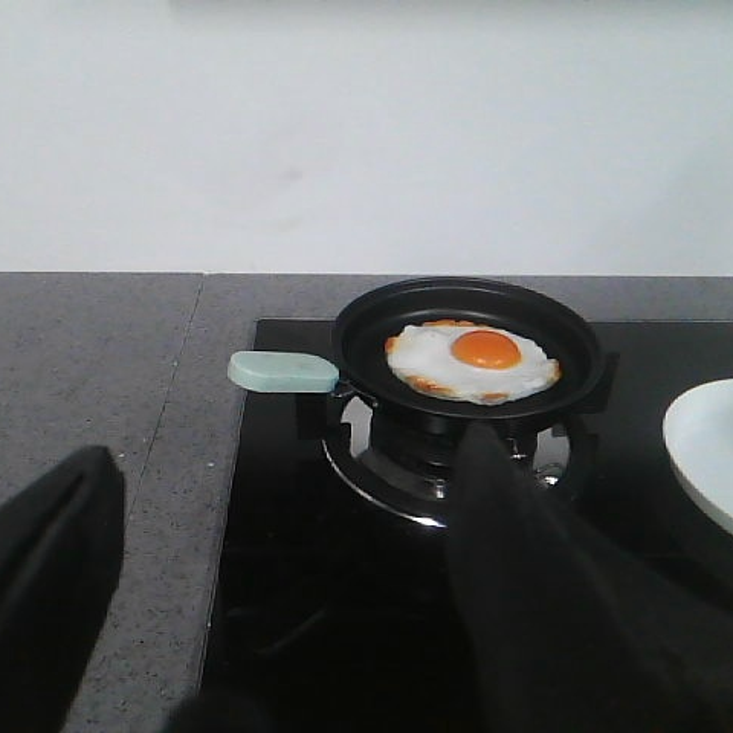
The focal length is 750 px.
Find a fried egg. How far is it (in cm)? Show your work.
Position in the image: (449, 359)
Endpoints: (386, 350), (560, 375)
Apparent span = √((560 - 386)² + (375 - 350)²) = 176 px
Actual span ≈ 10.7 cm
Depth = focal length · actual span / apparent span = 750 · 10.7 / 176 = 45.6 cm
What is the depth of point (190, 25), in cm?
63.9
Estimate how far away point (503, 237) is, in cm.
73.7
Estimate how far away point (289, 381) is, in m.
0.402
